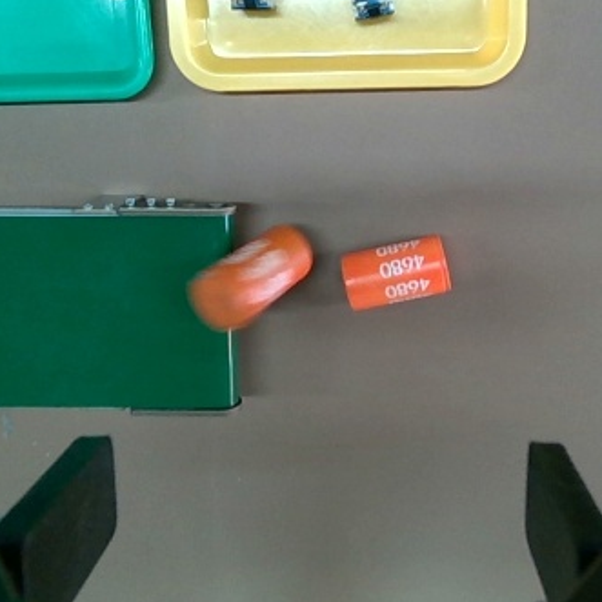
Query: Does the end effector need a leftward or rightward shift to align with the orange cylinder at (253, 277)? Reply in plain English.
Result: I'm going with left.
Query: Tell me the distance from the viewpoint to the orange cylinder at (253, 277). Report lengths in centimetres. Reply in plain English.
Result: Depth: 49.8 centimeters.
